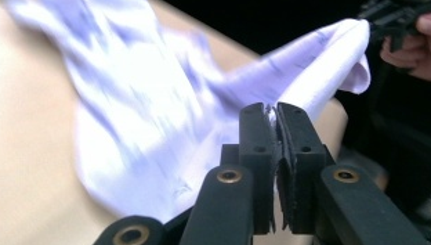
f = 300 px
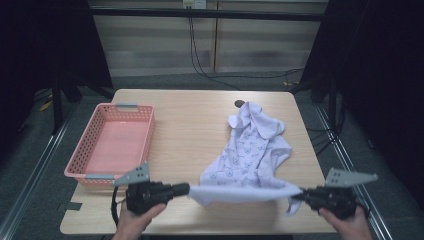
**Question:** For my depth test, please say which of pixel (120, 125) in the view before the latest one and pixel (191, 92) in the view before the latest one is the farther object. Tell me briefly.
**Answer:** pixel (191, 92) in the view before the latest one

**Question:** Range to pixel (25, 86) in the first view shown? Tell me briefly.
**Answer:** Approximately 30.6 cm.

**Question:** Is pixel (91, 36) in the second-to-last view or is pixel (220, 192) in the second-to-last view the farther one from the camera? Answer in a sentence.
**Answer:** My answer is pixel (91, 36) in the second-to-last view.

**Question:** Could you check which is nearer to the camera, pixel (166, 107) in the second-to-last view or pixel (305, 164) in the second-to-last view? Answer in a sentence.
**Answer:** The nearer one is pixel (305, 164) in the second-to-last view.

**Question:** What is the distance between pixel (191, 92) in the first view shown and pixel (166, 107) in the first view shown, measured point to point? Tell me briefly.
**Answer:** About 4.6 cm, straight-line.

